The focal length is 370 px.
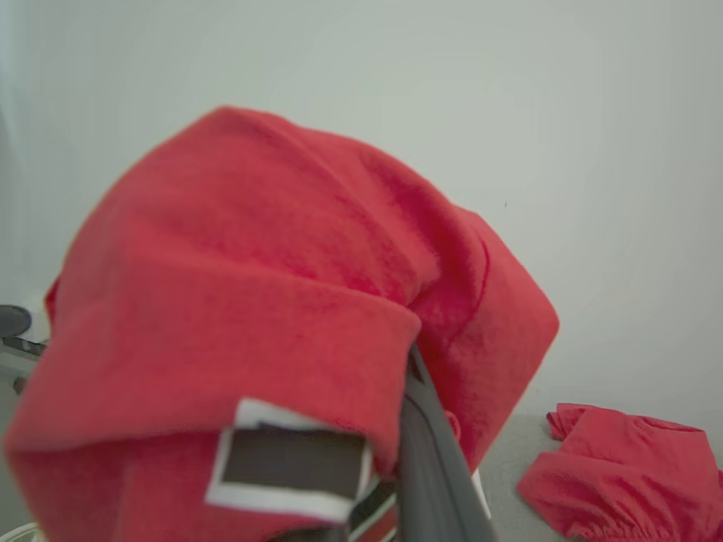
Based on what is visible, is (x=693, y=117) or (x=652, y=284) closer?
(x=693, y=117)

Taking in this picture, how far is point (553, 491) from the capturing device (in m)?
0.302

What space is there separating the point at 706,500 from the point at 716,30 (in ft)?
2.124

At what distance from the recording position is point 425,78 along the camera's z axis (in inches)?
24.41

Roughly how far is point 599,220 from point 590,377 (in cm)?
29.7

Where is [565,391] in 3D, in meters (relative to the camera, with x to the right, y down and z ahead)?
(0.397, 0.233, 0.677)

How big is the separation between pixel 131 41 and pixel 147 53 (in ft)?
0.133

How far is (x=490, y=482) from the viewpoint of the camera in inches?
14.34

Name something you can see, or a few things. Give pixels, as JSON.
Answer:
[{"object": "cloth", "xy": [261, 300]}]

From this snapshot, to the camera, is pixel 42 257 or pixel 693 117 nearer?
pixel 693 117

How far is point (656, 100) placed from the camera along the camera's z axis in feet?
1.780

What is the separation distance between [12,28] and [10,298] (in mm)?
633

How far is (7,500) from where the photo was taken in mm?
584

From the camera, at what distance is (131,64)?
0.736 m

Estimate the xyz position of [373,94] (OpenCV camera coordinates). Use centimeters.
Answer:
(2.1, -30.0, 64.5)

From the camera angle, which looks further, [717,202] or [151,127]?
[151,127]

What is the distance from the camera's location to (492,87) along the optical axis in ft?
1.961

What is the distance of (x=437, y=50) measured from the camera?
23.87 inches
